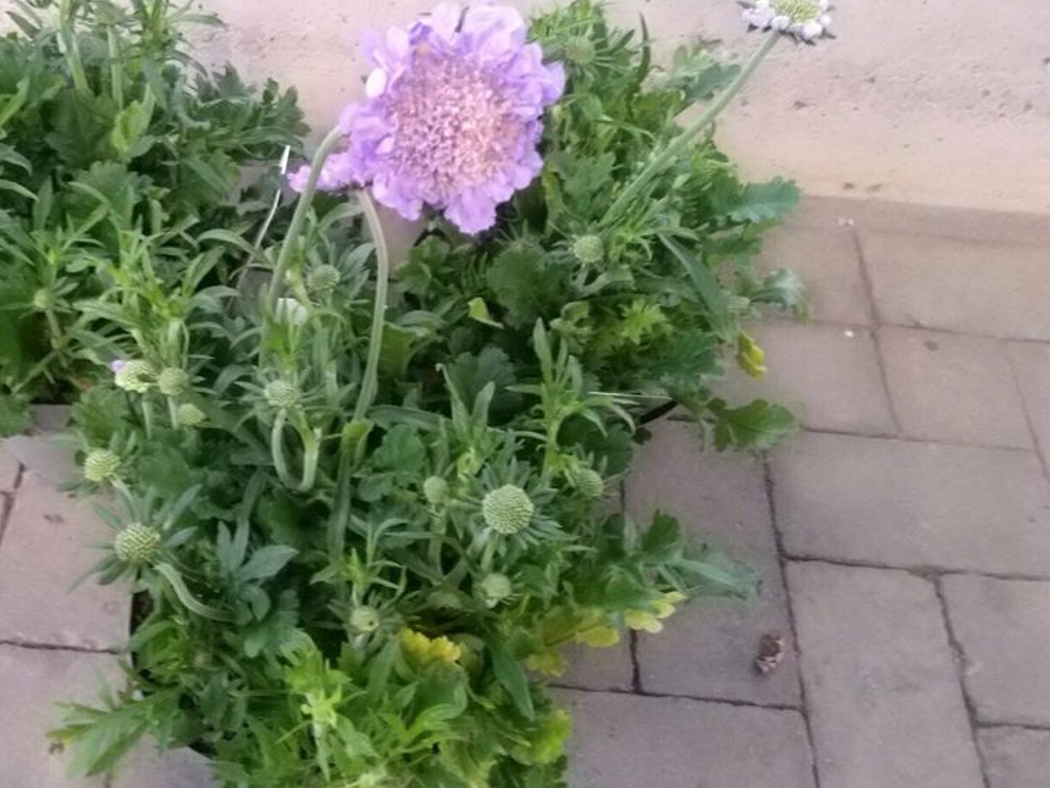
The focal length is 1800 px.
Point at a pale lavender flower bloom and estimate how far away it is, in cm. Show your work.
Position in the image: (447, 114)
Endpoints: (375, 198), (525, 22)
Apparent size = √((525 - 375)² + (198 - 22)²) = 231 px
Physical size ≈ 8.1 cm
Distance = focal length × physical size / apparent size = 1800 × 8.1 / 231 = 63.1 cm
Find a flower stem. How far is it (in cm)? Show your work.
Position in the image: (692, 130)
Endpoints: (604, 221), (781, 33)
Apparent size = √((781 - 604)² + (221 - 33)²) = 258 px
Physical size ≈ 11.0 cm
Distance = focal length × physical size / apparent size = 1800 × 11.0 / 258 = 76.7 cm
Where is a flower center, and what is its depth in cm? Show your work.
Position in the image: (450, 124)
Endpoints: (442, 55), (455, 192)
Apparent size = √((455 - 442)² + (192 - 55)²) = 138 px
Physical size ≈ 4.8 cm
Distance = focal length × physical size / apparent size = 1800 × 4.8 / 138 = 62.6 cm
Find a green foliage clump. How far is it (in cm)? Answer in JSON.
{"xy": [6, 183], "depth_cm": 82.6}
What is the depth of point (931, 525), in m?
0.997
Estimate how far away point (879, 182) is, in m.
1.174
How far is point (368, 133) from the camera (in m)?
0.625
